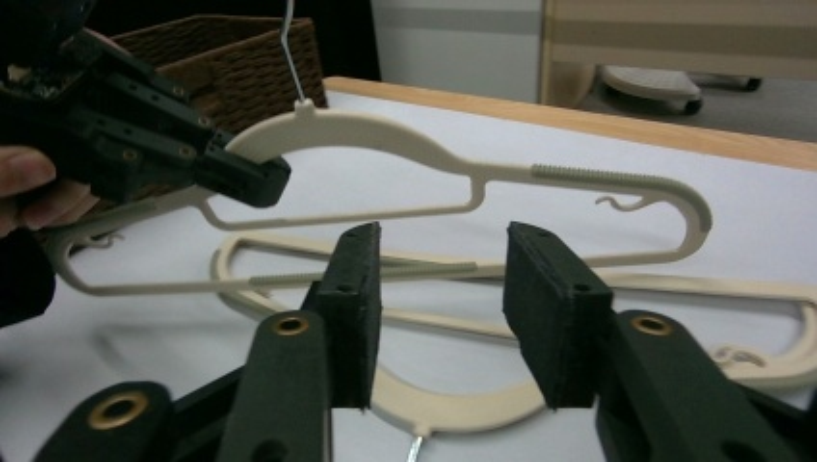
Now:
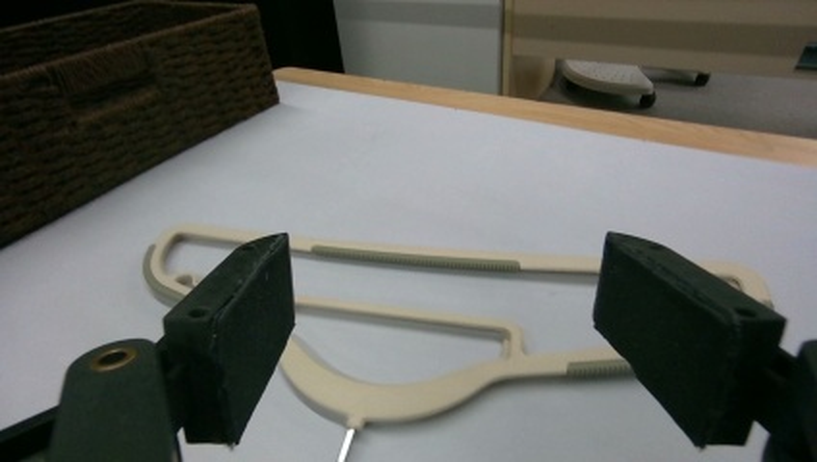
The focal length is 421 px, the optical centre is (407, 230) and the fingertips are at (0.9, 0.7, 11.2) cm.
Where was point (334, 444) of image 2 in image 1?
[401, 451]
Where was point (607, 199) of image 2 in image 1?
[668, 213]
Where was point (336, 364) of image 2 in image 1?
[399, 373]
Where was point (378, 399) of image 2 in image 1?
[444, 409]
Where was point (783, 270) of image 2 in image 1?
out of view
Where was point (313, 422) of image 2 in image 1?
[380, 428]
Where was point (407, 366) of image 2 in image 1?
[470, 377]
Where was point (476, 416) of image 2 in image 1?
[543, 430]
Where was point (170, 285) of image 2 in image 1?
[237, 290]
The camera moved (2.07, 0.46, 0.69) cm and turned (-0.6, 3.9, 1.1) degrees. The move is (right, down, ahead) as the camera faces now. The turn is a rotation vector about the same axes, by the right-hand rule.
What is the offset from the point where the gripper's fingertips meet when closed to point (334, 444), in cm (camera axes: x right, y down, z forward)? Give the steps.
Same point in image 1: (401, 451)
Lens distortion: small
Corrected for the turn = (401, 451) rotated by (0.6, -3.9, -1.1) degrees = (377, 446)
Parallax in x = 377 − 334 = 43 px
Pixels from centre = 377 − 407 = -30 px
Depth = (focal length × move right − pixels from centre × move ahead) / parallax = (421 × 2.07 − (-30) × 0.69) / 43 = (871.47 − (-20.7)) / 43 = 892.17 / 43 = 20.7 cm
Right of the camera ≈ -3.7 cm
Down from the camera ≈ 10.7 cm
Offset = (right, down, depth) − fingertips = (-3.7, 10.7, 20.7) − (0.9, 0.7, 11.2) = (-4.6, 10.0, 9.5) cm
Between the fingers? no
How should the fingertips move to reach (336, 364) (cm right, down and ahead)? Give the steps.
Same point in image 1: (399, 373)
Lens distortion: small
Corrected for the turn = (399, 373) rotated by (0.6, -3.9, -1.1) degrees = (373, 369)
Parallax in x = 373 − 336 = 37 px
Pixels from centre = 373 − 407 = -34 px
Depth = (focal length × move right − pixels from centre × move ahead) / parallax = (421 × 2.07 − (-34) × 0.69) / 37 = (871.47 − (-23.46)) / 37 = 894.93 / 37 = 24.2 cm
Right of the camera = (x − centre x) × depth / focal length = (336 − 407) × 24.2 / 421 = -4.1 cm
Down from the camera = (y − centre y) × depth / focal length = (364 − 230) × 24.2 / 421 = 7.7 cm
Offset = (right, down, depth) − fingertips = (-4.1, 7.7, 24.2) − (0.9, 0.7, 11.2) = (-5.0, 7.0, 13.0) cm
Between the fingers? no
